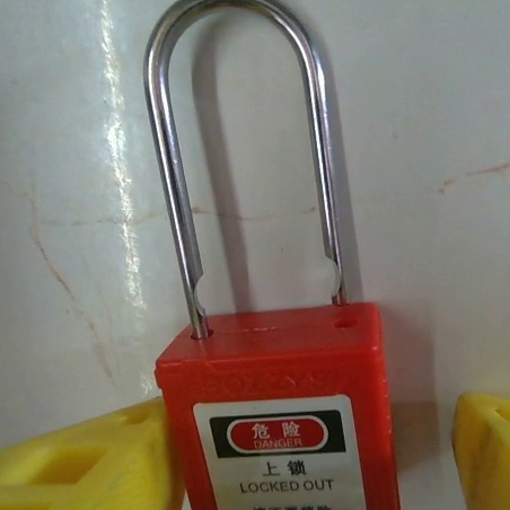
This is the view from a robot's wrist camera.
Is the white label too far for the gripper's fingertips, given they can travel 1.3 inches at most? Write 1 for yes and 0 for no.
0
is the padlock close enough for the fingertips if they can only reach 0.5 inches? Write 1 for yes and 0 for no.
0
